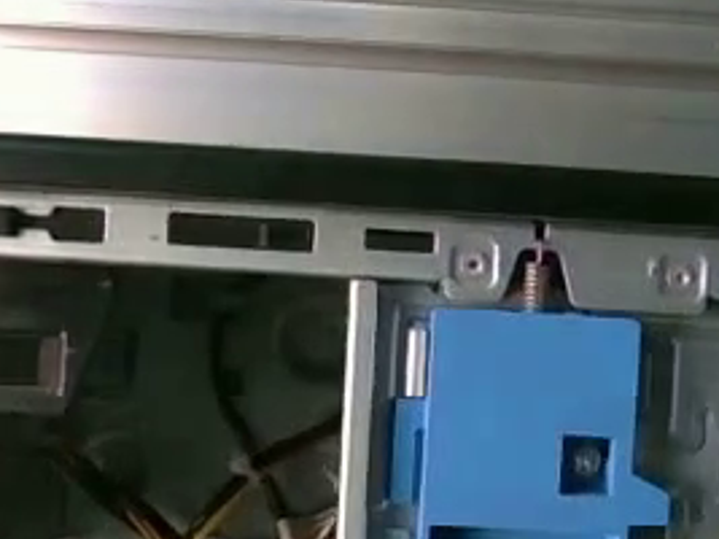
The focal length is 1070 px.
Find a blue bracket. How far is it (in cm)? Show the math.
Location: (515, 454)
Edges: (389, 493), (666, 493)
Span in pixels = 666 - 389 = 277 px
Physical span ≈ 5.1 cm
Depth = focal length × physical span / span in pixels = 1070 × 5.1 / 277 = 19.7 cm
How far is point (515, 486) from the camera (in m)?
0.194
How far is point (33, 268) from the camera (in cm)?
20.4
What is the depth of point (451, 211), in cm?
19.5
